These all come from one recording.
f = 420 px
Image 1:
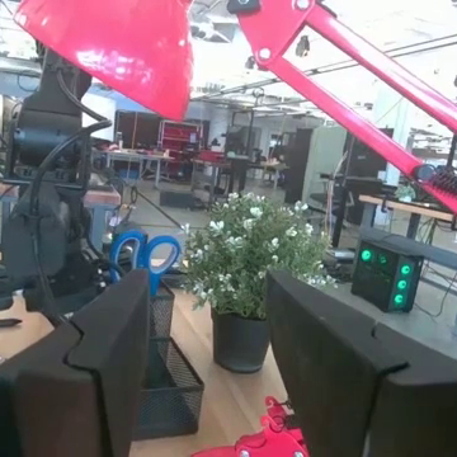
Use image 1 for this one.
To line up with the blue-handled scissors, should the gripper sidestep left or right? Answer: left
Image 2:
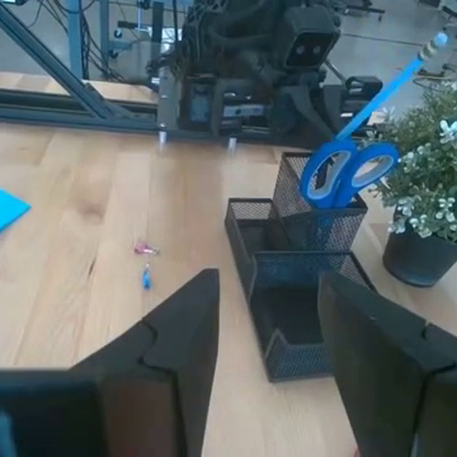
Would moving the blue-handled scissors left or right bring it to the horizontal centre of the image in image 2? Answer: left
